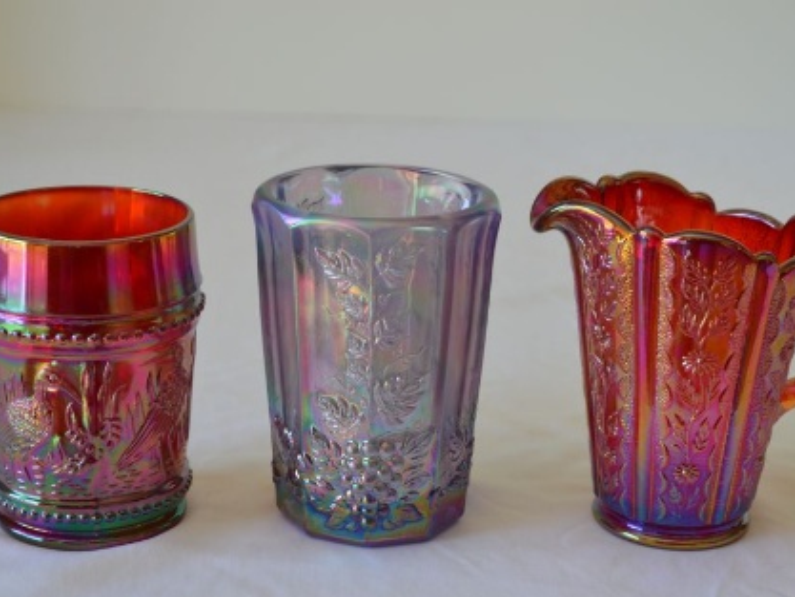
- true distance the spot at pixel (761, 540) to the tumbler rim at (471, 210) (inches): 5.3
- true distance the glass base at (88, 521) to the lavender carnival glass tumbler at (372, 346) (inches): 3.8
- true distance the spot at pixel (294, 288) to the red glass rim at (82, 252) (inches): 2.3
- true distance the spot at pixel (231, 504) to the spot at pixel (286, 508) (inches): 0.9
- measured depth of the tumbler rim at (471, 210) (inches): 25.1
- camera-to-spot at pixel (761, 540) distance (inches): 26.8
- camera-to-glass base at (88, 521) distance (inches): 25.9
